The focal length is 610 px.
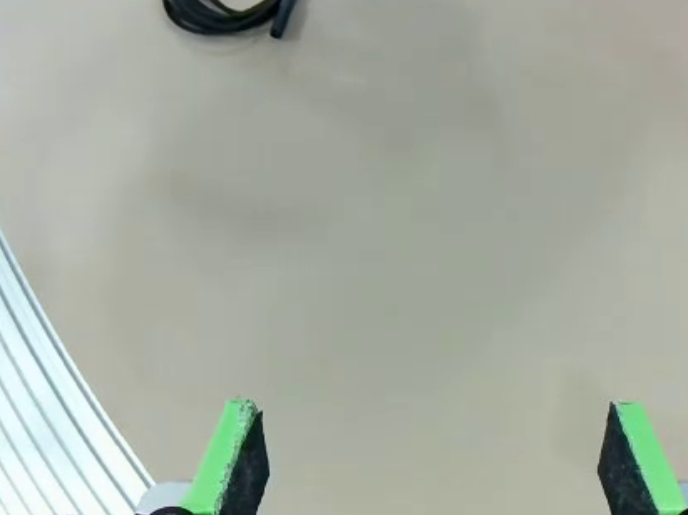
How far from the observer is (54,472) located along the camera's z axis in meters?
0.568

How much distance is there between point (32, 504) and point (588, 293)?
0.593m

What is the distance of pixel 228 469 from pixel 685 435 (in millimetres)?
370

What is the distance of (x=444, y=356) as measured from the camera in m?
0.400

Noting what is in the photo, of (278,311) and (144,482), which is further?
(144,482)

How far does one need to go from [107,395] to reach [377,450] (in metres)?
0.205

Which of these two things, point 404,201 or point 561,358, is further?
point 404,201

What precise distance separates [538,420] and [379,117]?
9.65 inches

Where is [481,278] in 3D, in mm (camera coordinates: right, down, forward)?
(94, 14, 407)

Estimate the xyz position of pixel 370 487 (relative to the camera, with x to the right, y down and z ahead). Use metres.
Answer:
(0.016, 0.155, 0.389)

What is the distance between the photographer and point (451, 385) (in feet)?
1.297

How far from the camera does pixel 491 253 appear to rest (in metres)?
0.410

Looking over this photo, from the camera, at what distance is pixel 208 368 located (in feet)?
1.379

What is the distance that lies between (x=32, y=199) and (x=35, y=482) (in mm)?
313

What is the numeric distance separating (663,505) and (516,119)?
37.4cm

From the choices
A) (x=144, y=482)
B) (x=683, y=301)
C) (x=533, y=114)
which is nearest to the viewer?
(x=683, y=301)

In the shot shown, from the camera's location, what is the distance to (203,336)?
425mm

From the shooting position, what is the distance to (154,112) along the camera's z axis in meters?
0.469

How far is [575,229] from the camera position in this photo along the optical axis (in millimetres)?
404

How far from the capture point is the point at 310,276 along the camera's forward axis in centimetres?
42.4

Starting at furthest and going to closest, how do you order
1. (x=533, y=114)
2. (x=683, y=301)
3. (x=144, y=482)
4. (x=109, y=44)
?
(x=144, y=482)
(x=109, y=44)
(x=533, y=114)
(x=683, y=301)

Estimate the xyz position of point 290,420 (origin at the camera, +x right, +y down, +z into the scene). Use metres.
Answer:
(-0.038, 0.111, 0.405)

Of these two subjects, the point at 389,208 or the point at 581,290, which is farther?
the point at 389,208
